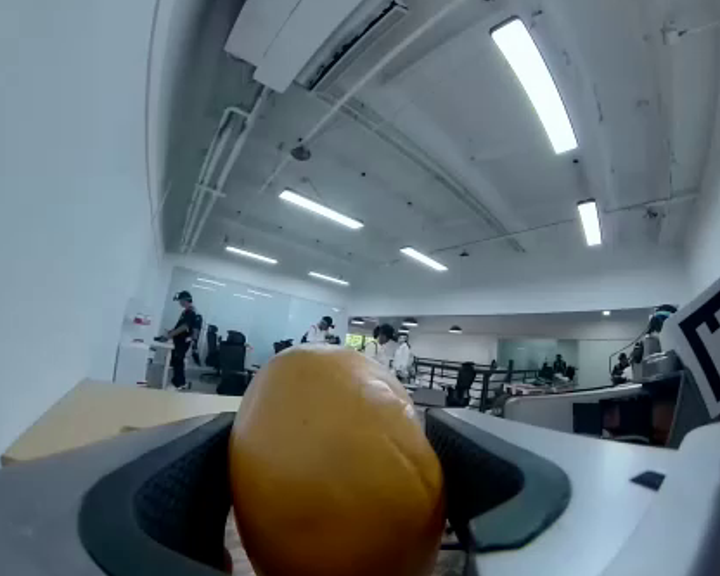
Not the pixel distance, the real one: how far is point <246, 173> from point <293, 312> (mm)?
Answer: 3180 millimeters.
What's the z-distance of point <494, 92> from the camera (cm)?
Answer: 183.8 centimeters.
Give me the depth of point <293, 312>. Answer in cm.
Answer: 570.8 centimeters.
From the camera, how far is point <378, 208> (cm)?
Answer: 421.0 centimeters.
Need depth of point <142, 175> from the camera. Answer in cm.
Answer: 122.1 centimeters.
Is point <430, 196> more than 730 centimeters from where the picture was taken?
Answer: No.
